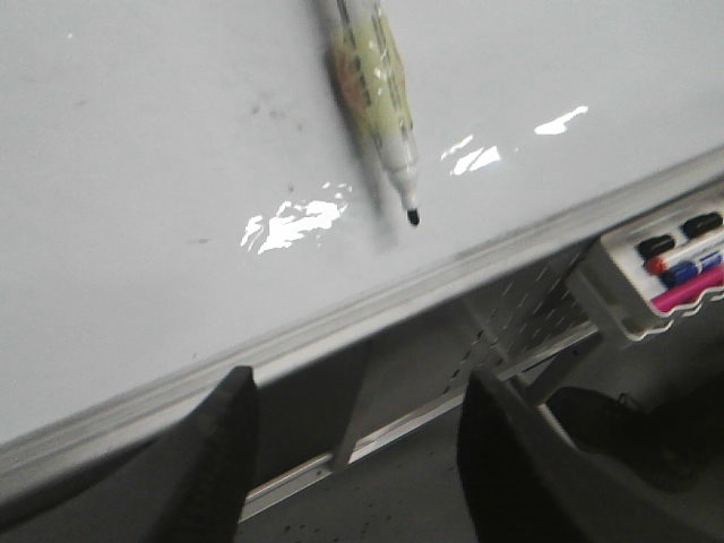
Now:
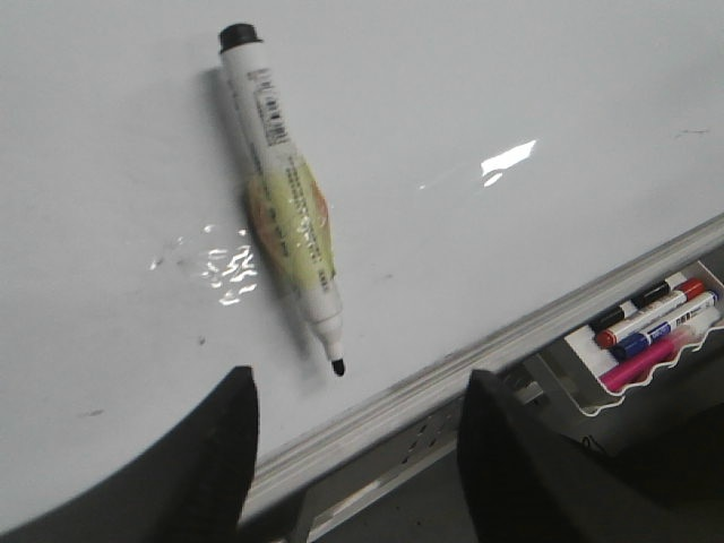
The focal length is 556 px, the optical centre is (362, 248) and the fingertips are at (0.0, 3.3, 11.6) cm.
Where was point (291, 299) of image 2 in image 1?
[369, 157]
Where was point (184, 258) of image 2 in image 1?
[276, 109]
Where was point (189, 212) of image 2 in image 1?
[281, 65]
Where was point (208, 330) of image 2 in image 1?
[297, 179]
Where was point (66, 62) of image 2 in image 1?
out of view
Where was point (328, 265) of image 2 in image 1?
[407, 116]
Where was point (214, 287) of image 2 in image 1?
[302, 140]
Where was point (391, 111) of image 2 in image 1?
out of view
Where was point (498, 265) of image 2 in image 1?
[561, 148]
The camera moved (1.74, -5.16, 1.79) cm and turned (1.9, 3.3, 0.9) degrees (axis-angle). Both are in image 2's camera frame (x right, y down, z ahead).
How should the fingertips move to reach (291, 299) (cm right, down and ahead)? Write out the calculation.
Match in image 1: (369, 157)
Lens distortion: small
With the camera's turn undone = (369, 157) rotated by (-1.9, -3.3, -0.9) degrees = (336, 176)
Shift in y = 176 - 299 = -123 px
Pixels from centre = 176 - 248 = -72 px
Depth = (focal length * move down - pixels from centre * move ahead) / shift = (556 * (-5.16) - (-72) * 1.79) / (-123) = (-2868.96 - (-128.88)) / (-123) = -2740.08 / (-123) = 22.3 cm
Right of the camera = (x - centre x) * depth / focal length = (291 - 362) * 22.3 / 556 = -2.8 cm
Down from the camera = (y - centre y) * depth / focal length = (299 - 248) * 22.3 / 556 = 2.0 cm
From the fingertips = (right, down, depth) - fingertips = (-2.8, 2.0, 22.3) - (0.0, 3.3, 11.6) = (-2.8, -1.3, 10.7) cm
Between the fingers? no
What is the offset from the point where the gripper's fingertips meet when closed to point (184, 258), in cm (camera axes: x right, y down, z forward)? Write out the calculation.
Match in image 1: (276, 109)
Lens distortion: small
With the camera's turn undone = (276, 109) rotated by (-1.9, -3.3, -0.9) degrees = (242, 129)
Shift in y = 129 - 258 = -129 px
Pixels from centre = 129 - 248 = -119 px
Depth = (focal length * move down - pixels from centre * move ahead) / shift = (556 * (-5.16) - (-119) * 1.79) / (-129) = (-2868.96 - (-213.01)) / (-129) = -2655.95 / (-129) = 20.6 cm
Right of the camera = (x - centre x) * depth / focal length = (184 - 362) * 20.6 / 556 = -6.6 cm
Down from the camera = (y - centre y) * depth / focal length = (258 - 248) * 20.6 / 556 = 0.4 cm
From the fingertips = (right, down, depth) - fingertips = (-6.6, 0.4, 20.6) - (0.0, 3.3, 11.6) = (-6.6, -2.9, 9.0) cm
Between the fingers? no
